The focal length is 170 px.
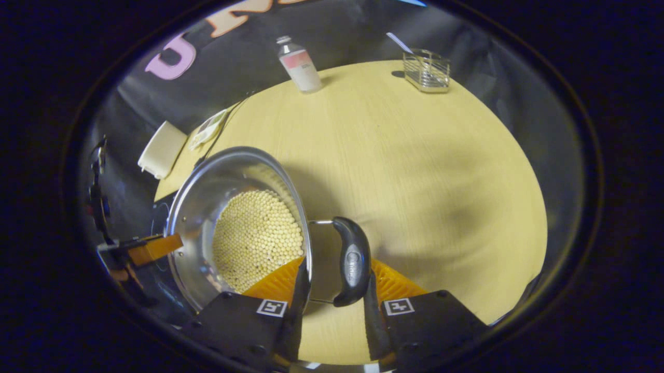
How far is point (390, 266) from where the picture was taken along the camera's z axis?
0.514ft

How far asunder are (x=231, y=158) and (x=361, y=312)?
26.8cm

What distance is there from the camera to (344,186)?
8.45 inches

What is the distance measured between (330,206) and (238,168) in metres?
0.141

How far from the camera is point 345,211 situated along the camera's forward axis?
7.86 inches

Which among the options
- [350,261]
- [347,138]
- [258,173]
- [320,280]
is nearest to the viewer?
[350,261]

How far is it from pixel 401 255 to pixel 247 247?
0.668 feet

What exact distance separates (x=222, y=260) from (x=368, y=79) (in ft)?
1.731

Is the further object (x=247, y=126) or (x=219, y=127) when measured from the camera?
(x=219, y=127)

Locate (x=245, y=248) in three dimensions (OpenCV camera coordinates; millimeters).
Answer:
(-125, 94, 204)

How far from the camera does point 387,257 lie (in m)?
0.162

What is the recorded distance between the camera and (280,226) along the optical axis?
205 millimetres

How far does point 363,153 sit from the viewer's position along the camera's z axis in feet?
0.749

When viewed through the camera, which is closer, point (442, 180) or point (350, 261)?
point (350, 261)

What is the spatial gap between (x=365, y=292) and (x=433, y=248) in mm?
107

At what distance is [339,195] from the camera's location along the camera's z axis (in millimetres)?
212

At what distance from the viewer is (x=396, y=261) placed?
15.7 centimetres

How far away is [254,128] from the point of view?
1.128ft

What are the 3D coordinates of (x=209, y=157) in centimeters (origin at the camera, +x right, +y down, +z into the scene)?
(-18.4, -5.6, 19.5)

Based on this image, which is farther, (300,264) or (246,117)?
(246,117)

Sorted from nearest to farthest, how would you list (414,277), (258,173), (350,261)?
(350,261) → (414,277) → (258,173)

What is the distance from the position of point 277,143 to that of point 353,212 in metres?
0.205

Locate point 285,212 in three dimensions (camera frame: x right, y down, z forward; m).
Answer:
(-0.062, 0.032, 0.210)
